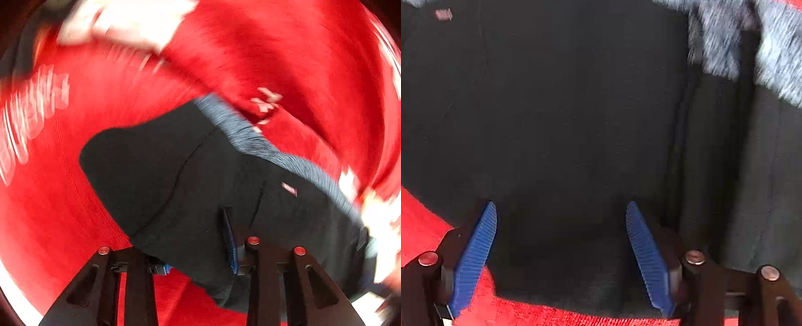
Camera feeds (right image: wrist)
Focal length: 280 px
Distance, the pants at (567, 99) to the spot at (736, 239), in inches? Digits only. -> 4.7
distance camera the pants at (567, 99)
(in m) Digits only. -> 0.160
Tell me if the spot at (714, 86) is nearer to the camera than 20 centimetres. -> yes
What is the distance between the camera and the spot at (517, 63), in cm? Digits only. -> 16.8
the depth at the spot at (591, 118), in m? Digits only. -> 0.155
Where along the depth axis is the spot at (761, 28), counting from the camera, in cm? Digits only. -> 11.5
